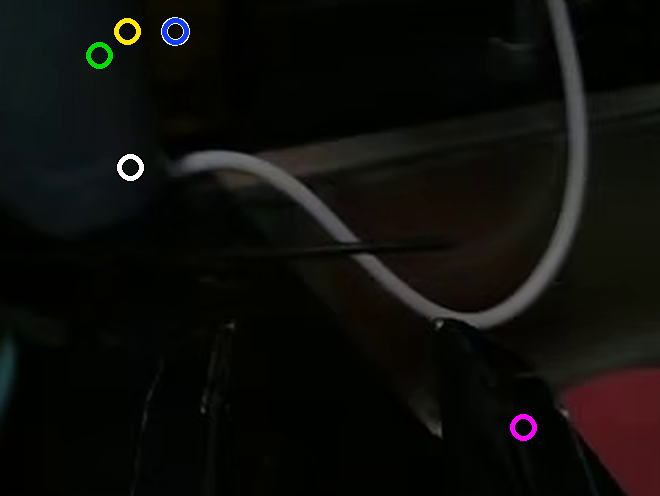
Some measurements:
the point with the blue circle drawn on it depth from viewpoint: 52.4 centimetres
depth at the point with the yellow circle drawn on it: 38.6 centimetres
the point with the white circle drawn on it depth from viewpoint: 40.6 centimetres
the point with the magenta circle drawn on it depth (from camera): 8.5 centimetres
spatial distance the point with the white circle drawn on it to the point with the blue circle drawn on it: 15.0 centimetres
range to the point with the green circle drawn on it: 37.5 centimetres
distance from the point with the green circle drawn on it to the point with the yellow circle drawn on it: 2.0 centimetres
